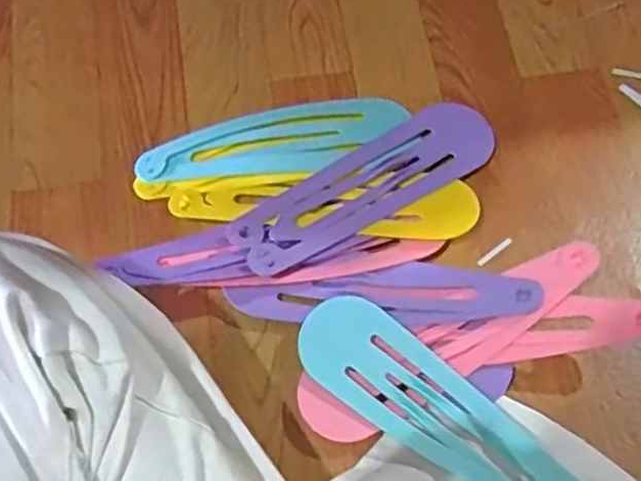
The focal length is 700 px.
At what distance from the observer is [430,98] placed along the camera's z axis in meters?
0.687

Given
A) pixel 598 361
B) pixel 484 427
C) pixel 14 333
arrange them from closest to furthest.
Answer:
1. pixel 14 333
2. pixel 484 427
3. pixel 598 361

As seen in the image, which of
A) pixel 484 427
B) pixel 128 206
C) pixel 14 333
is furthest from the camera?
pixel 128 206

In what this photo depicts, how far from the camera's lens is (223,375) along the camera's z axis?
57.4 cm

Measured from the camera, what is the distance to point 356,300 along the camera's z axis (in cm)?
57.8

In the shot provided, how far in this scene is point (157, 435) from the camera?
1.392 ft

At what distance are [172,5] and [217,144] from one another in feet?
0.597

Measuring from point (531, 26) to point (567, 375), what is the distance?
1.202ft

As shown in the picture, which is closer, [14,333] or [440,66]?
[14,333]

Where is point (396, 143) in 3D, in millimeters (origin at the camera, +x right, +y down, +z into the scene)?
(71, -89, 656)

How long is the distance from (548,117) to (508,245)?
144 millimetres

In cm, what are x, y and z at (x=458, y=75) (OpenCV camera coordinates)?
(13.7, -16.2, 70.0)

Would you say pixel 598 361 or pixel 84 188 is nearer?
pixel 598 361

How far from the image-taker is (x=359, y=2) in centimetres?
74.3

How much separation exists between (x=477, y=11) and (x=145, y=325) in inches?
19.26

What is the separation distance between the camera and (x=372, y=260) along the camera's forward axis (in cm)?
60.3

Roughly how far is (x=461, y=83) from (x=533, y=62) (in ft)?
0.264

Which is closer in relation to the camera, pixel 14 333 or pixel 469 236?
pixel 14 333

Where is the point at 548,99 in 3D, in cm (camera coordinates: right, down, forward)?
(22.5, -13.7, 69.3)

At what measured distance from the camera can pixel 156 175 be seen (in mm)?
643

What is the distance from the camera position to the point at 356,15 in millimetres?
736

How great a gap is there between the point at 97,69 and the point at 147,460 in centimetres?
43.0

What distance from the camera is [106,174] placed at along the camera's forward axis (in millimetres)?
662
